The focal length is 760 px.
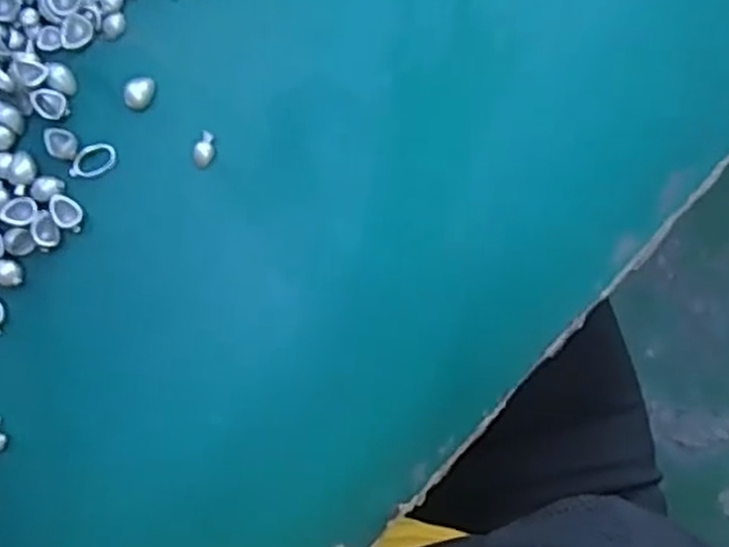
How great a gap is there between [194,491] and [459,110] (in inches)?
6.47

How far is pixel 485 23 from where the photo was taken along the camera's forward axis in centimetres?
27.0

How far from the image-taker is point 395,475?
0.889 feet

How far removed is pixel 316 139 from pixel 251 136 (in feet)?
0.08

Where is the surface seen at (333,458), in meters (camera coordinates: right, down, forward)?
(-0.011, 0.065, 0.270)

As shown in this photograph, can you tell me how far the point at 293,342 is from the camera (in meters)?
0.27

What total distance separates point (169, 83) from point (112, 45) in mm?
25

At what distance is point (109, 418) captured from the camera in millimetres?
269

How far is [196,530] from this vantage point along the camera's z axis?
0.891 feet

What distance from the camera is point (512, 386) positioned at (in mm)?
271

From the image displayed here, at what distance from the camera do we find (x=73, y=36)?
0.861 feet

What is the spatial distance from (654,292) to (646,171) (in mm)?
768

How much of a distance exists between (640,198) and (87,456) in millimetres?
216

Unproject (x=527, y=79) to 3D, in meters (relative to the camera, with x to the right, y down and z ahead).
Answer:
(0.057, -0.068, 0.270)

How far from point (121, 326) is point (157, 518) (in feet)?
0.23

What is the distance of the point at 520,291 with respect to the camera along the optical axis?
27.2cm

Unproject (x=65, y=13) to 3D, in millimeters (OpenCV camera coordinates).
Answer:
(-104, -90, 261)

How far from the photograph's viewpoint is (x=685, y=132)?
0.27 metres
